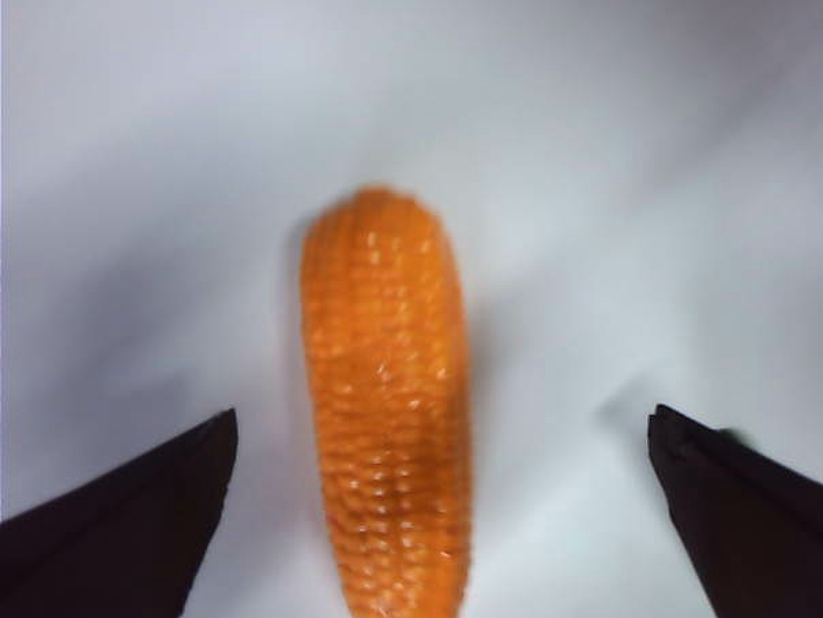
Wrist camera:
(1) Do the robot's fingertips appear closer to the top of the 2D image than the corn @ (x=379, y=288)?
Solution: no
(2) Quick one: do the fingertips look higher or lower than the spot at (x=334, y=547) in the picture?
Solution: higher
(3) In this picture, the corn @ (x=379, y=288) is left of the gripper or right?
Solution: left
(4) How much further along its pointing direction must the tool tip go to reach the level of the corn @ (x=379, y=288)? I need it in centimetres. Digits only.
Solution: 5.0
